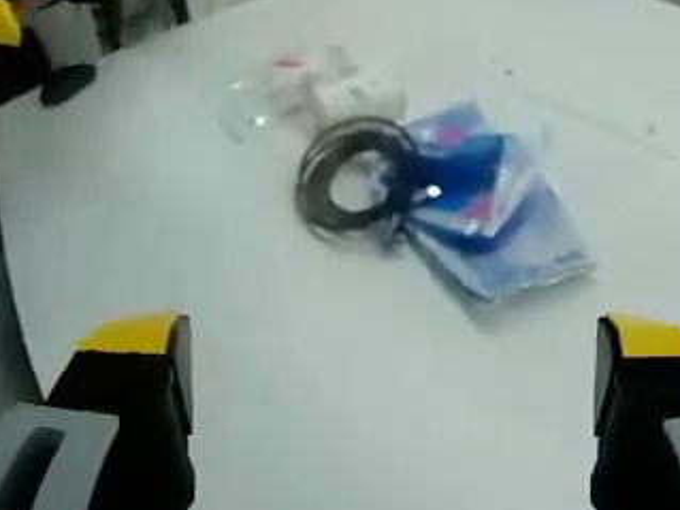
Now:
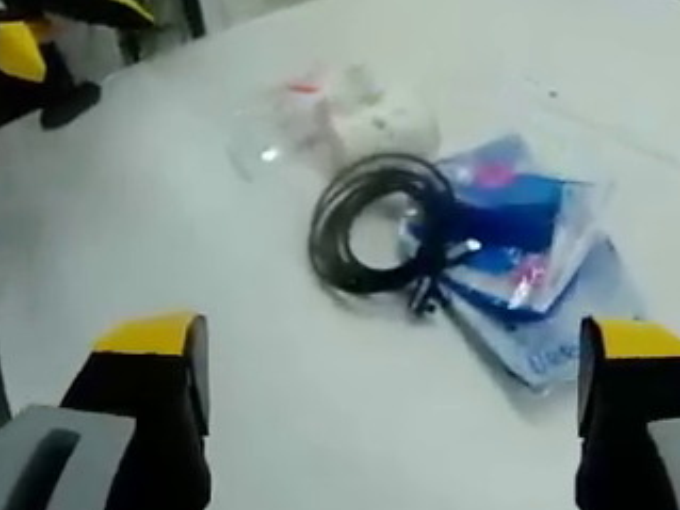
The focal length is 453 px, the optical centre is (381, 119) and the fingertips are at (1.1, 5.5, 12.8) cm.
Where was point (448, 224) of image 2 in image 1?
[413, 174]
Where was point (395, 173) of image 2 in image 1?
[368, 135]
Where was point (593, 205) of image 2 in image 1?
[533, 151]
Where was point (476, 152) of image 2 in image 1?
[438, 116]
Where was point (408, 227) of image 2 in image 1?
[379, 178]
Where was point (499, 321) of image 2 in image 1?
[456, 250]
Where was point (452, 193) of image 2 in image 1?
[417, 149]
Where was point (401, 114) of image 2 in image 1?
[375, 84]
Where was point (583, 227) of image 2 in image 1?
[524, 168]
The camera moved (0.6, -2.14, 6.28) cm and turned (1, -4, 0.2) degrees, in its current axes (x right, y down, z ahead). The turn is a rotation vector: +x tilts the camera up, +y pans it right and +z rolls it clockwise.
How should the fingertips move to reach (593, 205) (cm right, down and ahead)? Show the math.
Same point in image 1: (533, 151)
Lens distortion: too large to triangulate
Estimated depth: about 23.8 cm
Right of the camera: about 12.2 cm
Down from the camera: about 5.0 cm
Offset = (right, down, depth) - fingertips = (12.2, 5.0, 23.8) - (1.1, 5.5, 12.8) = (11.1, -0.5, 11.0) cm
Would the fingertips close on that exact spot? no
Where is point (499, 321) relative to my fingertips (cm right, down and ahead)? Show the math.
Same point in image 1: (456, 250)
Lens distortion: too large to triangulate
Estimated depth: about 24.5 cm
Right of the camera: about 7.0 cm
Down from the camera: about 12.0 cm
Offset = (right, down, depth) - fingertips = (7.0, 12.0, 24.5) - (1.1, 5.5, 12.8) = (5.9, 6.5, 11.7) cm
Would the fingertips close on that exact spot? no
